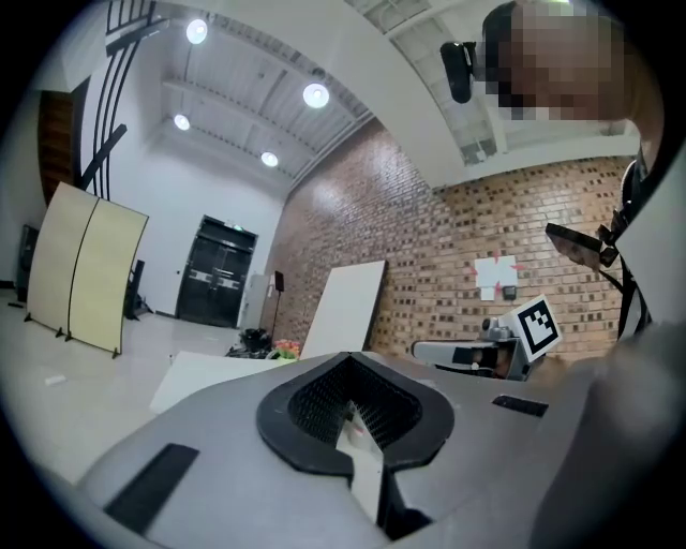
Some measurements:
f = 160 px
- farther target (the spot at column 248, row 271, the spot at column 202, row 266): The spot at column 248, row 271
- farther target (the spot at column 274, row 353, the spot at column 494, row 231): The spot at column 274, row 353
- farther target (the spot at column 256, row 176, the spot at column 475, row 292): The spot at column 256, row 176
- the spot at column 240, row 313 z distance from camera: 4.73 m
- distance between the spot at column 256, row 176 and the spot at column 494, row 231: 6.99 m
